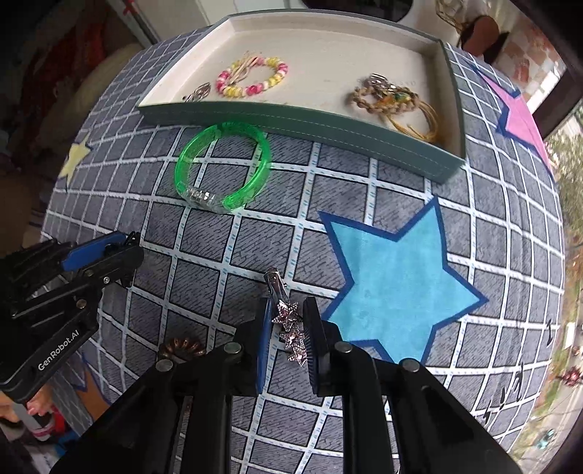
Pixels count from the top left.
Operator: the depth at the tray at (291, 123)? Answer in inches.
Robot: 5
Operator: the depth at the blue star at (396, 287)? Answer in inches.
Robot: 5
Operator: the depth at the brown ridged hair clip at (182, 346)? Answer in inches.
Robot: 5
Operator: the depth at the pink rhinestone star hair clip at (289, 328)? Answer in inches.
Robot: 5
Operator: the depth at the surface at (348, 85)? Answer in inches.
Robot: 6
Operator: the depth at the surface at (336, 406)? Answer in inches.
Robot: 5
